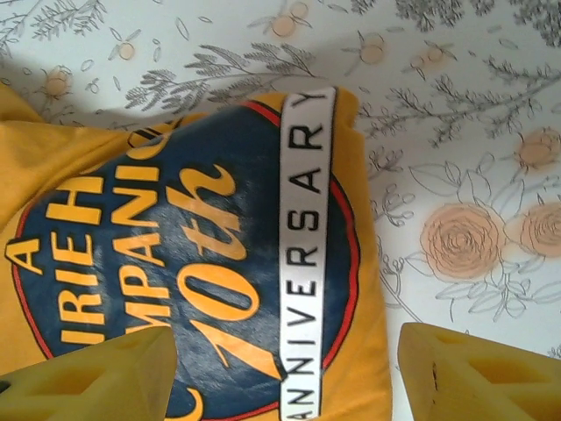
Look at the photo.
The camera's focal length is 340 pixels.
further back: point (500,178) or the cloth at (175,219) = point (500,178)
depth reading for point (22,314) (meters) = 0.163
distance from point (272,20) to point (500,178) (meters) = 0.140
the cloth at (175,219) to point (447,68) straight line (meters) = 0.146
point (112,385) range from camera (meters) = 0.063
